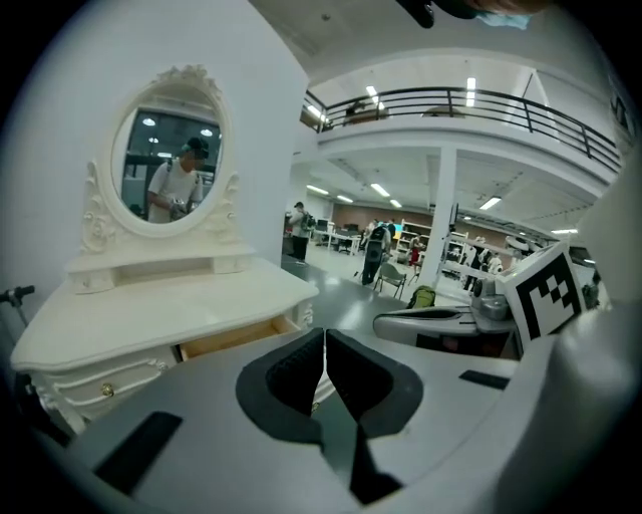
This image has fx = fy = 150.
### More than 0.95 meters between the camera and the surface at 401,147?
yes

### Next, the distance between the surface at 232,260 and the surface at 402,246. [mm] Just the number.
4958

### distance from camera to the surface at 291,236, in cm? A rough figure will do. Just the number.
388

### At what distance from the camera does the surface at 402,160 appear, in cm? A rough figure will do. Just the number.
243

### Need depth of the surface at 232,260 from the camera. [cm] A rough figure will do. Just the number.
55

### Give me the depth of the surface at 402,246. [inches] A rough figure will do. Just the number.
179

